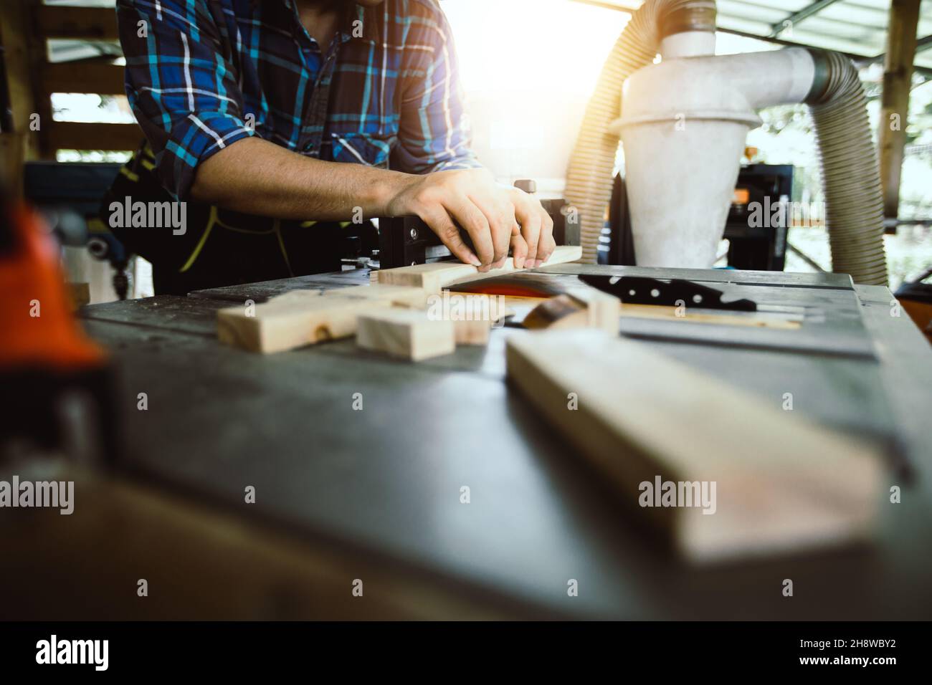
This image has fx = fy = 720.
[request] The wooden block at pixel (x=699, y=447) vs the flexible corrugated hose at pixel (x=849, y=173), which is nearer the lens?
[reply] That's the wooden block.
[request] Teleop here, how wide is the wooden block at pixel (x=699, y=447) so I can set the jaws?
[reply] About 2.9 inches, judging by the image.
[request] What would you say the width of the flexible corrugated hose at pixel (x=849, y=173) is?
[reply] Somewhere near 4.5 inches.
